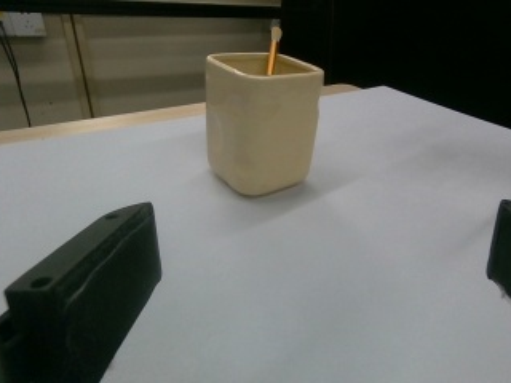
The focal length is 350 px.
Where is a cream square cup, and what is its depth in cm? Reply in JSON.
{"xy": [262, 107], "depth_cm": 26.4}
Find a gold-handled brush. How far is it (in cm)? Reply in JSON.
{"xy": [275, 32], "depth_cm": 32.8}
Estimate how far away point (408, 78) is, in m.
1.287
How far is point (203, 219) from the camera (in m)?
0.283
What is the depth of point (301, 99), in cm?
28.3
